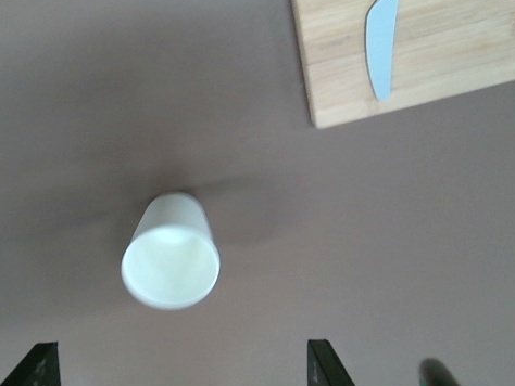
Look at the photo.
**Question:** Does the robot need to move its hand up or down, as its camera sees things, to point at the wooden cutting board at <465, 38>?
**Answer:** Up

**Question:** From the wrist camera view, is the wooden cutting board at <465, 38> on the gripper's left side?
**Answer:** No

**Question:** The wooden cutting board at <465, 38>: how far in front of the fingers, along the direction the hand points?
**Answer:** 184 mm

